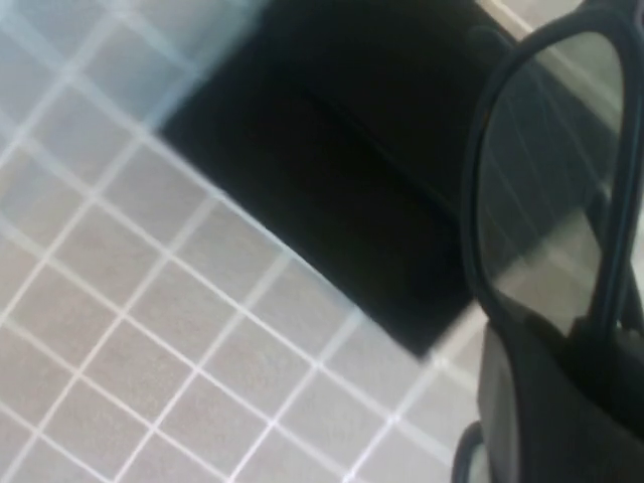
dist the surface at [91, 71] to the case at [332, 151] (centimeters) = 13.3
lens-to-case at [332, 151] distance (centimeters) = 29.0
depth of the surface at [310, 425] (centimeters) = 31.7
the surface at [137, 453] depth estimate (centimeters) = 32.3
